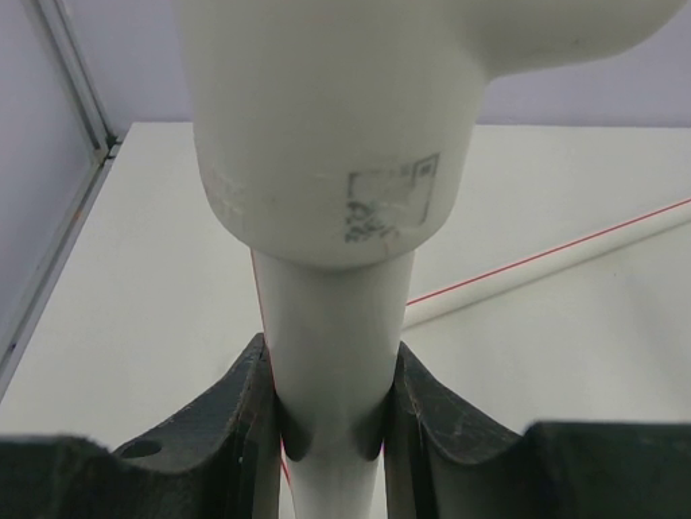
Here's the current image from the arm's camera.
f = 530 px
the spot at pixel column 144, row 448 vs the spot at pixel column 33, row 161 farther ... the spot at pixel column 33, row 161
the spot at pixel column 169, row 69/the spot at pixel column 2, row 387 closer to camera ... the spot at pixel column 2, row 387
Euclidean the spot at pixel column 504, row 221–the spot at pixel column 469, row 196 ... 2.0 inches
nearest to cam (the spot at pixel column 213, row 302|the spot at pixel column 469, row 196) ... the spot at pixel column 213, row 302
the spot at pixel column 504, row 221 depth from viewpoint ... 22.0 inches
3D distance between the spot at pixel column 33, row 161 and the spot at pixel column 144, row 448 ... 23.8 inches
